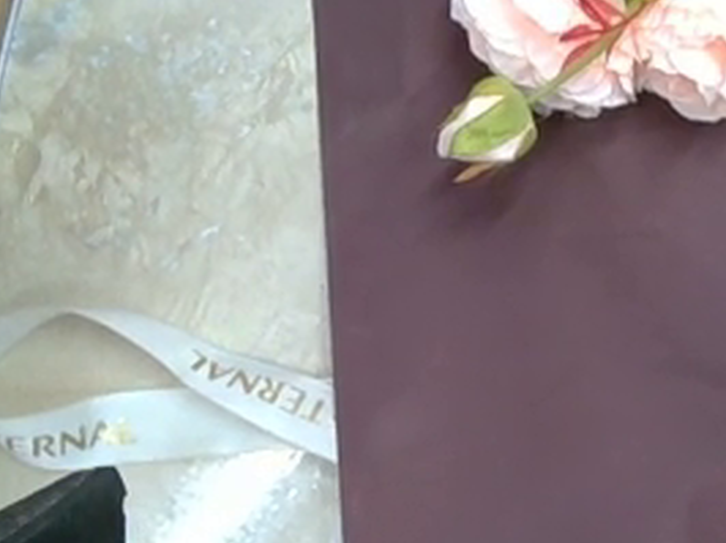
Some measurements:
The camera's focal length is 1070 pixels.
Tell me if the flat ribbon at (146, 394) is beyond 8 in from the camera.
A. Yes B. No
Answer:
A
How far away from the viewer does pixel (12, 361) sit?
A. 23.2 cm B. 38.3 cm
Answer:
B
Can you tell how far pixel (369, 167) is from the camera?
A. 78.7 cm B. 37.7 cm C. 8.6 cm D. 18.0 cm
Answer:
B
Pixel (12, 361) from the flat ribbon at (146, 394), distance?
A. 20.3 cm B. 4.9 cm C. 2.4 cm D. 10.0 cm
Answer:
B
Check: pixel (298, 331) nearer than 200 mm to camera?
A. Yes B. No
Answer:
B
